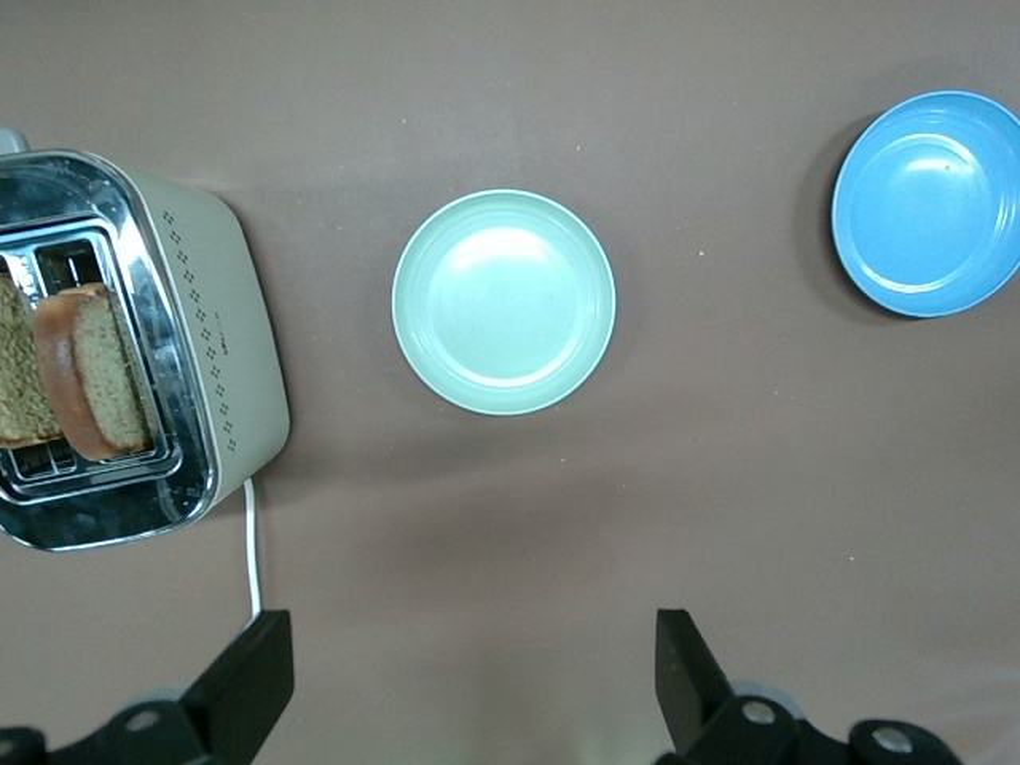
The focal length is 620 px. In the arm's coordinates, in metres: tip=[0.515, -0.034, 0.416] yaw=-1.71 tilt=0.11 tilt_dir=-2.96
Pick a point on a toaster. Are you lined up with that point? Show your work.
Toaster: at (83, 219)
Spot straight below the gripper: (487, 369)
Error right in the image ≈ -0.238 m
Error up in the image ≈ 0.126 m
Image right, in the arm's axes = (cos(yaw), sin(yaw)) = (cos(-1.71), sin(-1.71)) = (-0.139, -0.990)
Image up, in the arm's axes = (-sin(yaw), cos(yaw)) = (0.990, -0.139)
Move = error right × image right + error up × image up = -0.238 × (-0.139, -0.990) + 0.126 × (0.990, -0.139) = (0.158, 0.218) m
Goal = tip + move = (0.515, -0.034) + (0.158, 0.218) = (0.673, 0.184) m
Distance to move = √(0.158² + 0.218²) = 0.269 m
Lined up (within 0.02 m)? 0.269 ≥ 0.02, so no
